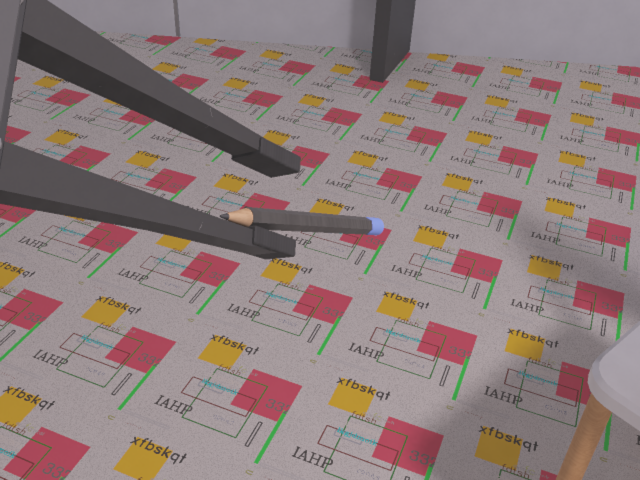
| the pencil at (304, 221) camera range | 0.24 m |
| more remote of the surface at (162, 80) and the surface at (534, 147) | the surface at (534, 147) |
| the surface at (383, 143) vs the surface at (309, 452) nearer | the surface at (309, 452) |
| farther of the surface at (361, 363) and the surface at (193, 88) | the surface at (193, 88) |
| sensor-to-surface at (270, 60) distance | 2.57 m |
